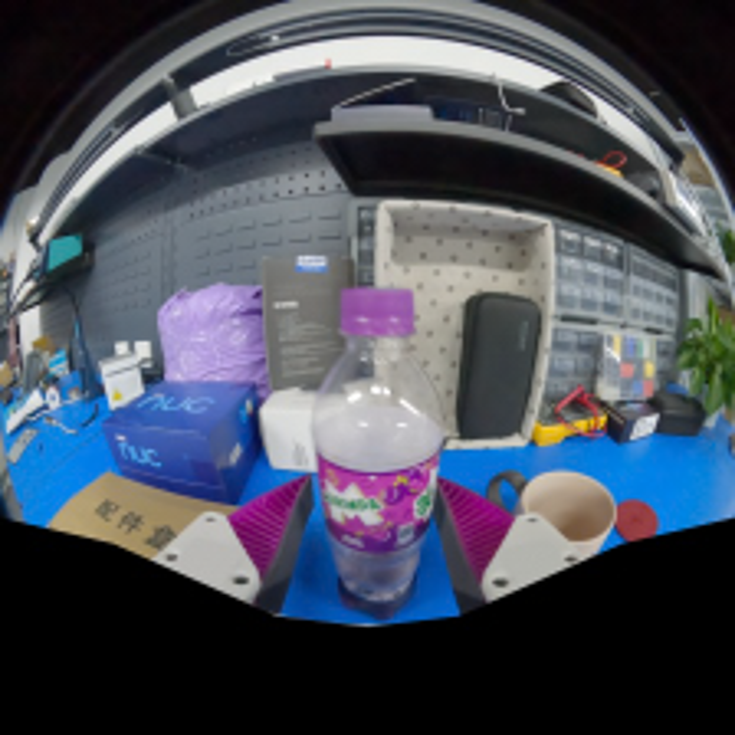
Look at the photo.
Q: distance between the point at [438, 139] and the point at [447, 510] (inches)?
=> 15 in.
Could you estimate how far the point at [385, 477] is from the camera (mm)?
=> 105 mm.
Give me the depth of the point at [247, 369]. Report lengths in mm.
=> 427 mm.
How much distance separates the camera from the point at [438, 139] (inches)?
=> 11 in.
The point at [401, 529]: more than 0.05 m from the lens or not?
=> Yes.
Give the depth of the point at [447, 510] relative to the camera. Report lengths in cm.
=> 12 cm.
